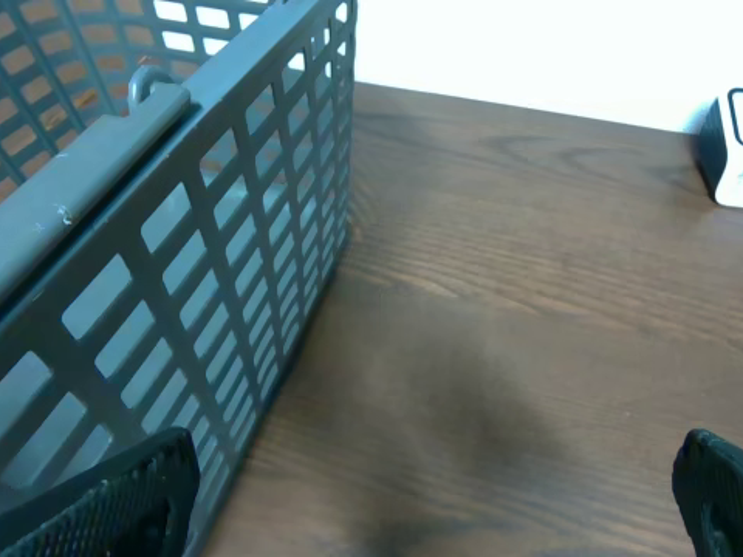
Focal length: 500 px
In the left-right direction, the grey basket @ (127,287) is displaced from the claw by 9.3 cm left.
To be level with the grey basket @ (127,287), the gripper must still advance 6.7 cm.
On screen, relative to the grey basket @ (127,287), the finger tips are lower.
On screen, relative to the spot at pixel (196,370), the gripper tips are lower.
